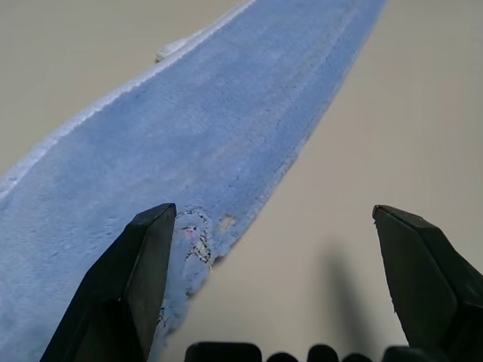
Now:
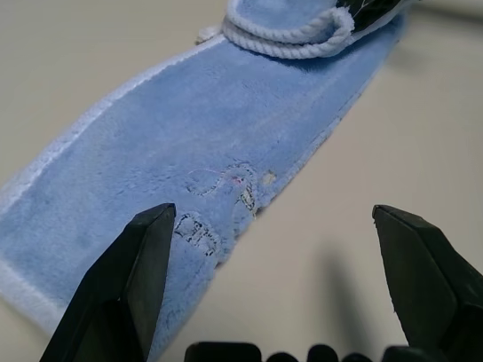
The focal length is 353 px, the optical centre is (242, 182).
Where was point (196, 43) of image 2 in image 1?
[155, 61]
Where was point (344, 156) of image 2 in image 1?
[316, 183]
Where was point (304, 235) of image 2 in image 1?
[270, 281]
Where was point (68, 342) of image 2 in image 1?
on the gripper
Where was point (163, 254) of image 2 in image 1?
on the gripper
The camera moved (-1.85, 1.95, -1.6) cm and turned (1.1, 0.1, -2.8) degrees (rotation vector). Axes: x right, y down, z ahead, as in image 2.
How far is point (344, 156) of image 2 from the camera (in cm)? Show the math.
Same point in image 1: (316, 183)
Lens distortion: small
With the camera's turn undone = (316, 183) rotated by (-1.1, -0.1, 2.8) degrees = (315, 193)
Shift in y = 193 - 156 = 37 px
Pixels from centre = 193 - 182 = 11 px
Depth = (focal length × move down - pixels from centre × move ahead) / shift = (353 × 1.95 - 11 × (-1.6)) / 37 = (688.35 - (-17.6)) / 37 = 705.95 / 37 = 19.1 cm
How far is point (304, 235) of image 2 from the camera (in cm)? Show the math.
Same point in image 1: (270, 281)
Lens distortion: small
With the camera's turn undone = (270, 281) rotated by (-1.1, -0.1, 2.8) degrees = (264, 290)
Shift in y = 290 - 235 = 55 px
Pixels from centre = 290 - 182 = 108 px
Depth = (focal length × move down - pixels from centre × move ahead) / shift = (353 × 1.95 - 108 × (-1.6)) / 55 = (688.35 - (-172.8)) / 55 = 861.15 / 55 = 15.7 cm
